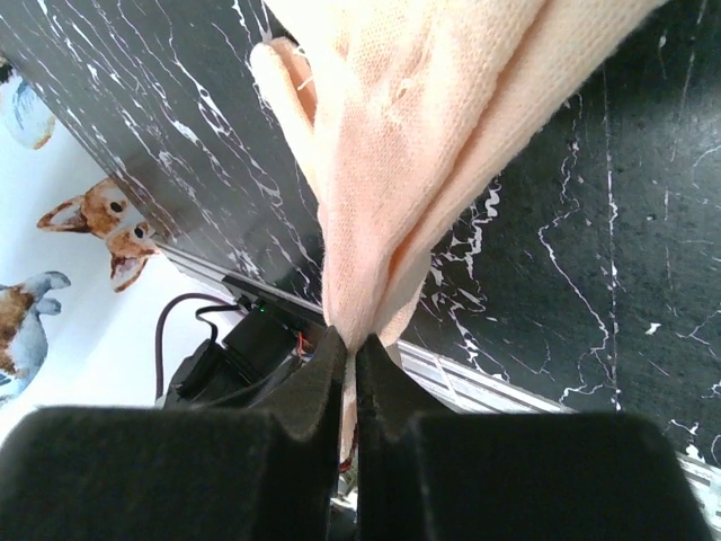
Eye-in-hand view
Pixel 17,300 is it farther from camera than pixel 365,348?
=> Yes.
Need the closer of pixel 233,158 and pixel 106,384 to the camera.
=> Should be pixel 233,158.
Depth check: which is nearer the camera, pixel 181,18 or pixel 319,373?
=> The nearer one is pixel 319,373.
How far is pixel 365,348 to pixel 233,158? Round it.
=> Around 8 in, point to point.
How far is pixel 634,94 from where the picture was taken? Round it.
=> The camera is 4 in from pixel 634,94.
